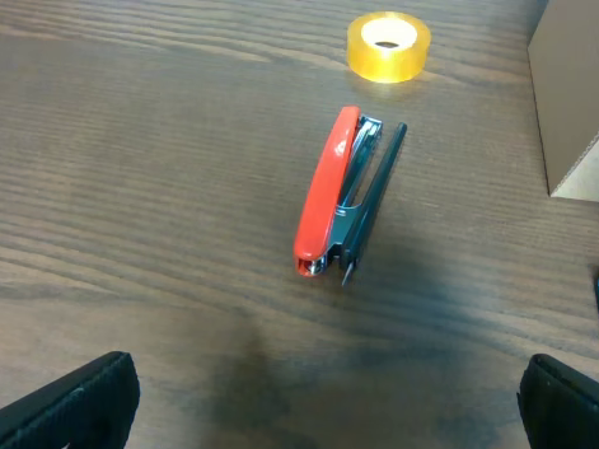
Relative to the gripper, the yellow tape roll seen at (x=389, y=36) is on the right.
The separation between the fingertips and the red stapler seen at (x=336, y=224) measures 0.108 m.
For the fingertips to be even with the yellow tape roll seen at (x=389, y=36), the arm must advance 0.241 m.
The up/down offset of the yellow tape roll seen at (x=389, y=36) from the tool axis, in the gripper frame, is 0.067 m up.
